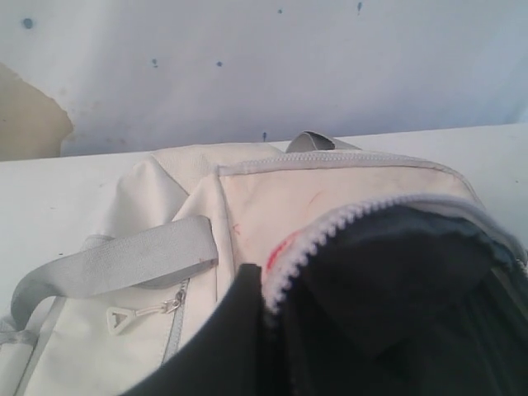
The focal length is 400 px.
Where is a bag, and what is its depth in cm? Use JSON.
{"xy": [196, 212], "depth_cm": 36.9}
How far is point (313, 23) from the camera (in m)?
0.49
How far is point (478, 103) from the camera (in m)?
0.66
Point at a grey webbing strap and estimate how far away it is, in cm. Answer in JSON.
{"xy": [178, 247], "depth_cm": 34.3}
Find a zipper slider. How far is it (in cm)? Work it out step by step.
Location: (120, 318)
Opposite edges: (107, 322), (182, 303)
Span in the image = √((182 - 107)² + (322 - 303)²) = 77 px
Actual span ≈ 7.0 cm
Distance = focal length × actual span / span in the image = 400 × 7.0 / 77 = 36.4 cm
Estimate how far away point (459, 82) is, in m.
0.62
